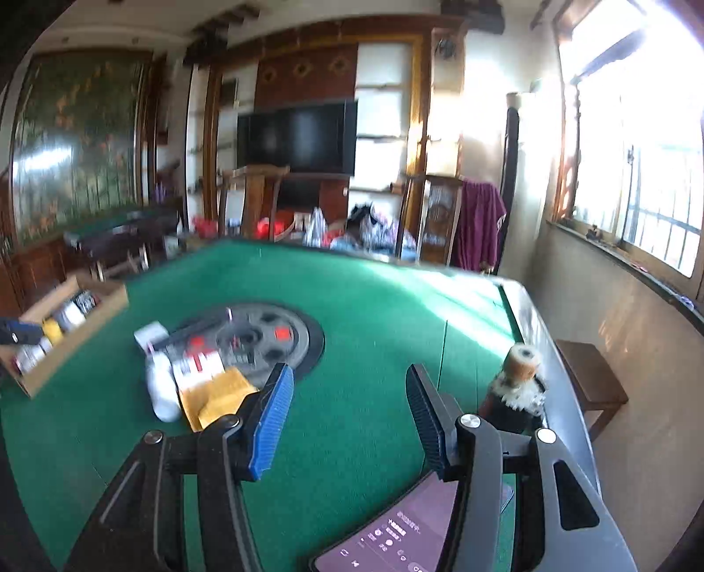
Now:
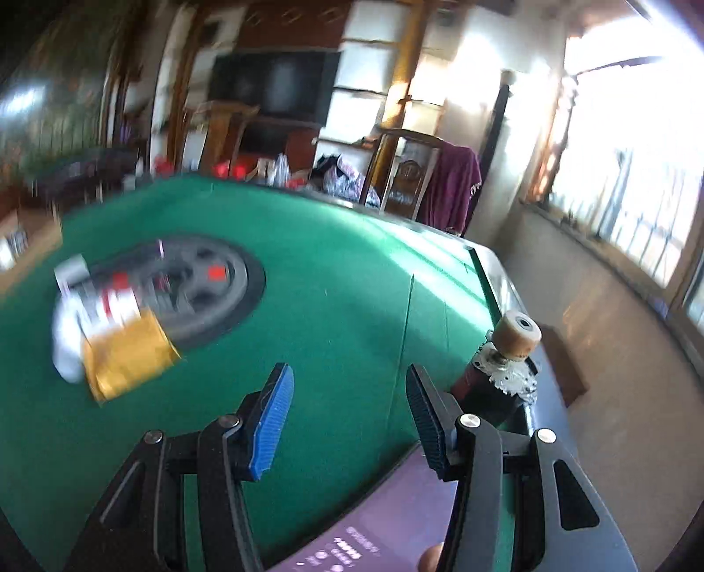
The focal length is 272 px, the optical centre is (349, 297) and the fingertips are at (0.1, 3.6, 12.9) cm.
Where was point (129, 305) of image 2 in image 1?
[216, 362]
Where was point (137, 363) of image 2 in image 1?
[230, 406]
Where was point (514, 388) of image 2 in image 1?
[523, 404]
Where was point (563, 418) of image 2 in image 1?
[580, 428]
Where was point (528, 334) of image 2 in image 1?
[528, 361]
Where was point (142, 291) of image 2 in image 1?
[222, 352]
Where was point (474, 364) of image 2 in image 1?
[490, 390]
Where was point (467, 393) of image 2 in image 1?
[487, 414]
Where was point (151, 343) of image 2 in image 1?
[241, 391]
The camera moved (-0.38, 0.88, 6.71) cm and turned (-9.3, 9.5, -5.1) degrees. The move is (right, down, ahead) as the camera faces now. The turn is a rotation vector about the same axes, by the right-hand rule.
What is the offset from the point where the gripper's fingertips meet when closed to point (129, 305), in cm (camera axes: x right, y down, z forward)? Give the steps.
Same point in image 1: (216, 362)
Lens distortion: too large to triangulate
Estimated depth: about 16.8 cm
Right of the camera: about -18.1 cm
Down from the camera: about 0.6 cm
Offset = (right, down, depth) - fingertips = (-18.1, 0.6, 16.8) - (0.1, 3.6, 12.9) = (-18.2, -3.0, 3.9) cm
Between the fingers? no
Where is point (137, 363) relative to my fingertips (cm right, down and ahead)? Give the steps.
Same point in image 1: (230, 406)
Lens distortion: too large to triangulate
Estimated depth: about 14.2 cm
Right of the camera: about -14.8 cm
Down from the camera: about 4.6 cm
Offset = (right, down, depth) - fingertips = (-14.8, 4.6, 14.2) - (0.1, 3.6, 12.9) = (-14.9, 1.0, 1.3) cm
Between the fingers? no
